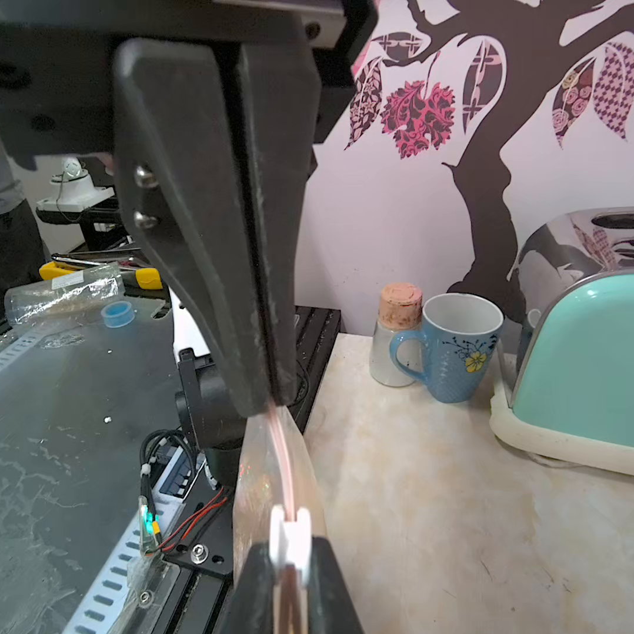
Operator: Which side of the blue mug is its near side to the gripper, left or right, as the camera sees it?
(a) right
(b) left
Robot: b
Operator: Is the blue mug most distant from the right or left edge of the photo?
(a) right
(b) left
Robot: b
